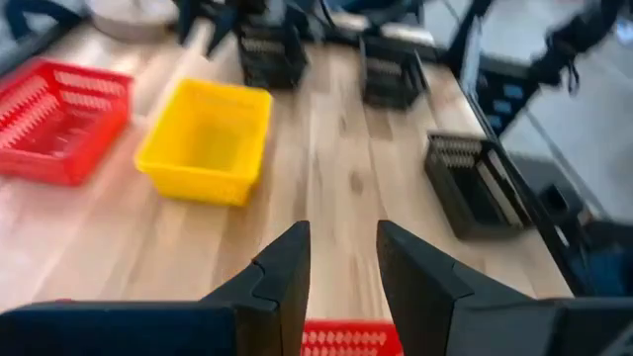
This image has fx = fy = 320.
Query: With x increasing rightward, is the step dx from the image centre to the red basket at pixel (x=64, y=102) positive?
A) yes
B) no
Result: B
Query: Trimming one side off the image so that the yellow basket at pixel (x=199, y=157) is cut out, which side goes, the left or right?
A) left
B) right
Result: A
